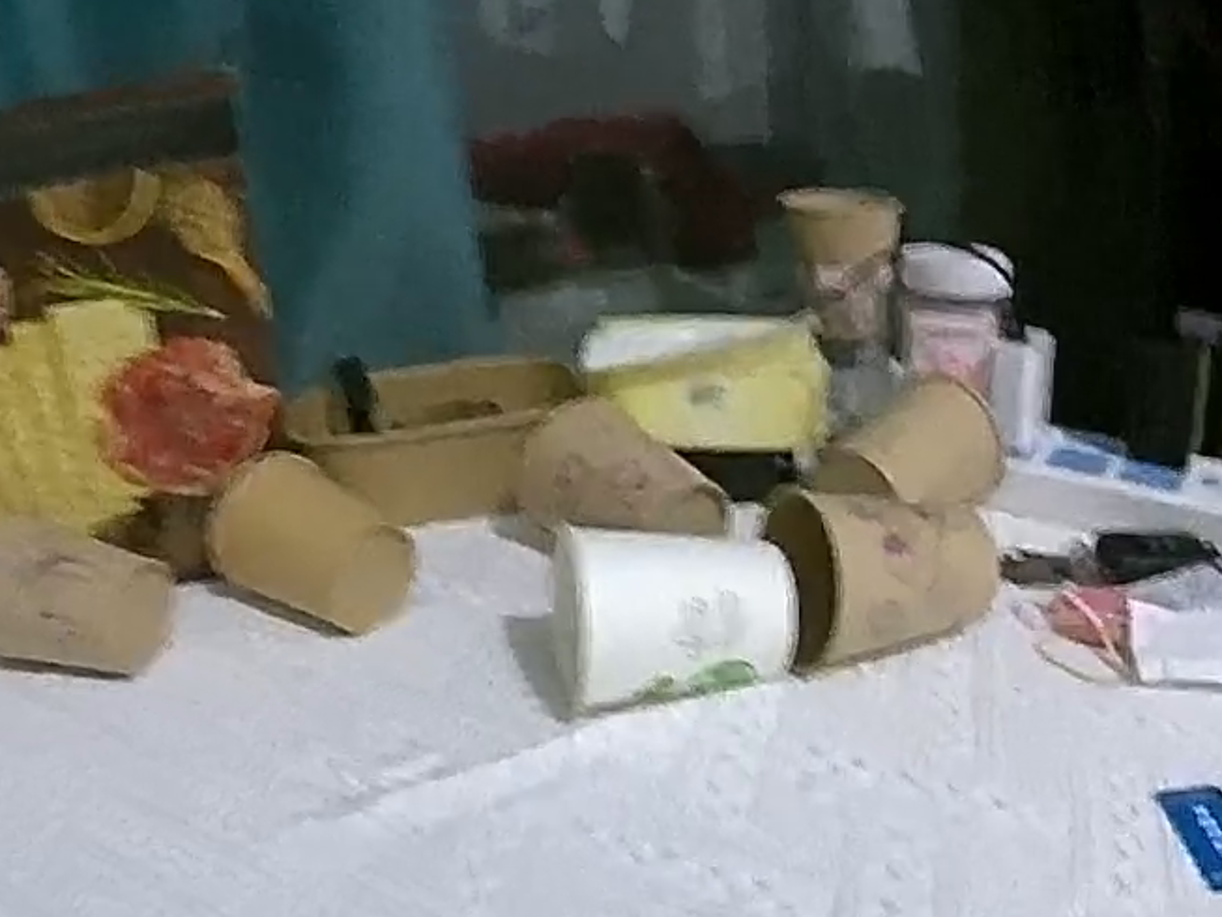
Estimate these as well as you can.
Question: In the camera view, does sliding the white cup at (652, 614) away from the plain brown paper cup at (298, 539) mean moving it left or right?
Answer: right

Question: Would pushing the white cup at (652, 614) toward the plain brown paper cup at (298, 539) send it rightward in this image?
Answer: no

